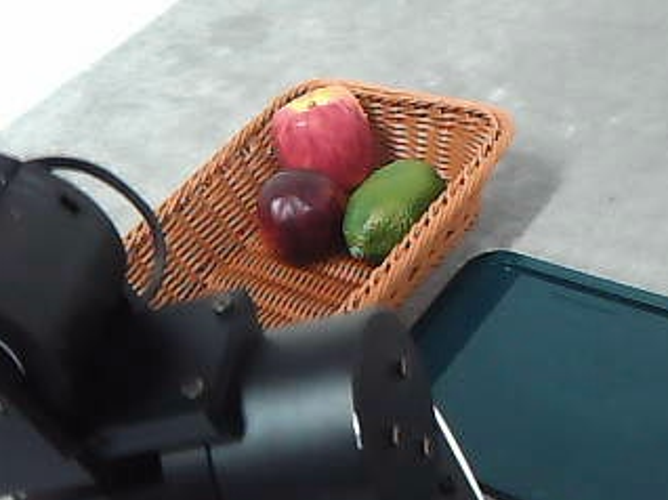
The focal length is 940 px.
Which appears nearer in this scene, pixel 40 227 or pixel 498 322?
pixel 40 227

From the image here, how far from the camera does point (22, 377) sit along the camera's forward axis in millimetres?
216

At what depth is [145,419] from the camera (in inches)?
8.87

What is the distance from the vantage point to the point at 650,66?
73.7cm

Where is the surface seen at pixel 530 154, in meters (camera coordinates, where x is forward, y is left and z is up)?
(0.692, -0.143, 0.070)

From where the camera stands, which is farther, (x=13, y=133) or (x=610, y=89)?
(x=13, y=133)

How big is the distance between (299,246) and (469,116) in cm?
14.3

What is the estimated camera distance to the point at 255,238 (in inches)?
26.73

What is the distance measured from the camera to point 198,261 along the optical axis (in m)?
0.655

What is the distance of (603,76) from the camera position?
2.436 ft

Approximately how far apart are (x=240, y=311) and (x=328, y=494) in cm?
5.3

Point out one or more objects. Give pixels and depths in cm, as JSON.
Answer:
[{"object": "dark plate", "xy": [658, 417], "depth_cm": 49.0}]

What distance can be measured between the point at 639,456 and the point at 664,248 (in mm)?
163

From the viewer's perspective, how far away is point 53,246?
0.225m

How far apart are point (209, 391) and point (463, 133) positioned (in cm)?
45.1

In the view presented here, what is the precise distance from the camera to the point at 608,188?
643 millimetres

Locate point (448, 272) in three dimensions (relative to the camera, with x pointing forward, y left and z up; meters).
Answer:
(0.621, -0.075, -0.014)

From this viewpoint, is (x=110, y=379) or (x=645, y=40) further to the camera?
(x=645, y=40)
